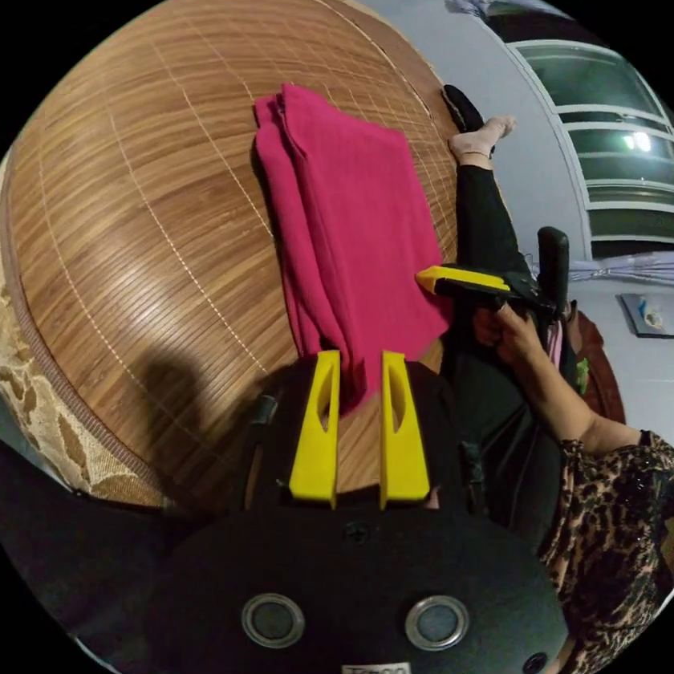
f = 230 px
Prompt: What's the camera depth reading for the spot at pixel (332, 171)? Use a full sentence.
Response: The distance between the lens and the spot at pixel (332, 171) is 0.219 meters.

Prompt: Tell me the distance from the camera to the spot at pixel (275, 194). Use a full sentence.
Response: Seen from the camera, the spot at pixel (275, 194) lies at a depth of 0.175 meters.

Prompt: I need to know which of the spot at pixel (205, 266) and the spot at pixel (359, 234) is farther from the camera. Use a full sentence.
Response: As for the spot at pixel (205, 266) and the spot at pixel (359, 234), the farther away is the spot at pixel (359, 234).

